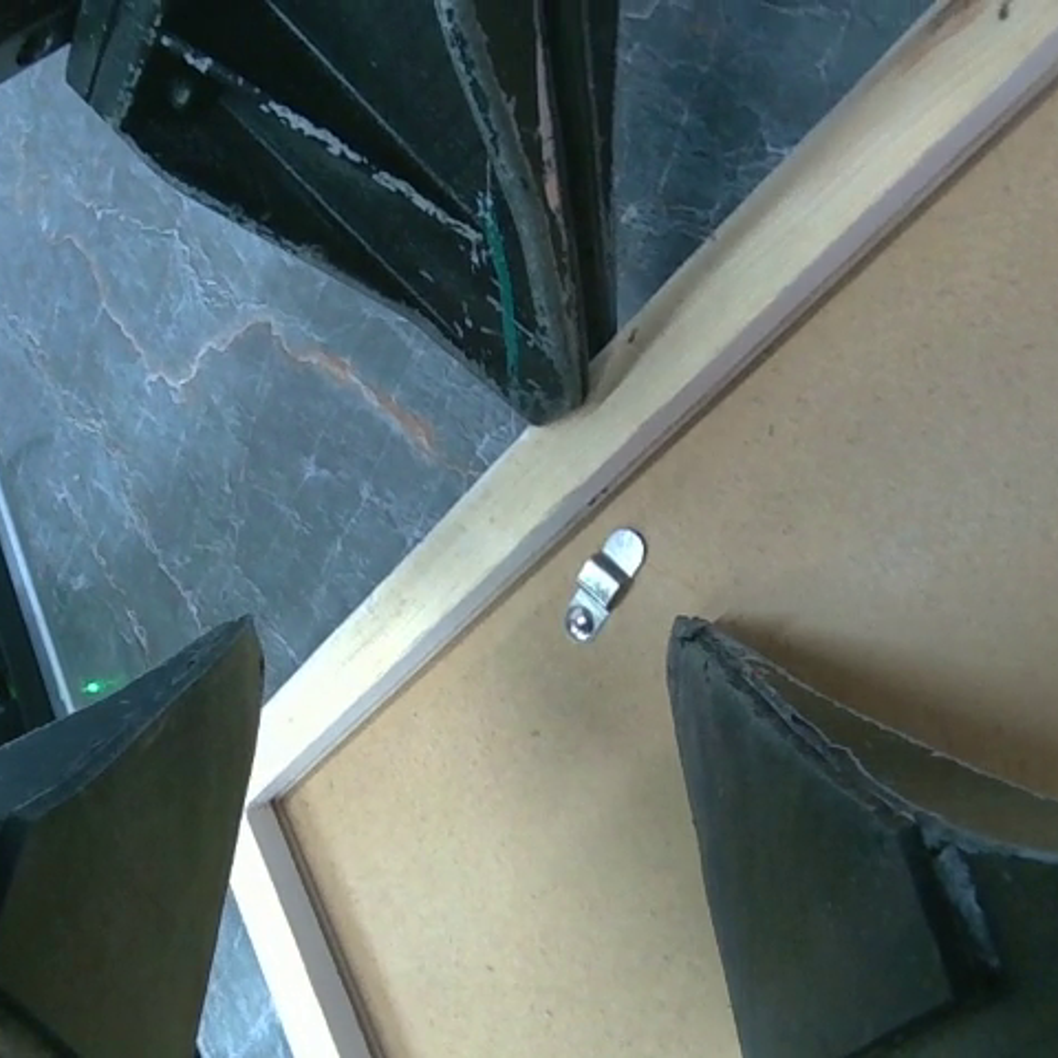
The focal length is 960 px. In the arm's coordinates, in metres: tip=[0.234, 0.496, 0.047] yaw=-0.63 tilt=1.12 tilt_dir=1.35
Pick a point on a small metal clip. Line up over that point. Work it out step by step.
Small metal clip: at (605, 578)
Where the gripper would land: (560, 636)
Gap right in the image ≈ 0.011 m
Gap up in the image ≈ 0.009 m
Image right, in the arm's axes = (cos(yaw), sin(yaw)) = (cos(-0.63), sin(-0.63)) = (0.808, -0.589)
Image up, in the arm's axes = (-sin(yaw), cos(yaw)) = (0.589, 0.808)
Move = gap right × image right + gap up × image up = 0.011 × (0.808, -0.589) + 0.009 × (0.589, 0.808) = (0.014, 0.001) m
New position = tip + move = (0.234, 0.496) + (0.014, 0.001) = (0.248, 0.497) m
Distance to move = √(0.014² + 0.001²) = 0.014 m
Lined up already (within 0.02 m)? 0.014 < 0.02, so yes
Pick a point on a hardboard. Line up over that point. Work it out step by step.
Hardboard: at (1032, 505)
Where the gripper would land: (560, 636)
Gap right in the image ≈ 0.076 m
Gap up in the image ≈ 0.017 m
Image right, in the arm's axes = (cos(yaw), sin(yaw)) = (cos(-0.63), sin(-0.63)) = (0.808, -0.589)
Image up, in the arm's axes = (-sin(yaw), cos(yaw)) = (0.589, 0.808)
Move = gap right × image right + gap up × image up = 0.076 × (0.808, -0.589) + 0.017 × (0.589, 0.808) = (0.071, -0.031) m
New position = tip + move = (0.234, 0.496) + (0.071, -0.031) = (0.305, 0.465) m
Distance to move = √(0.071² + (-0.031)²) = 0.077 m
Lined up already (within 0.02 m)? 0.077 ≥ 0.02, so no
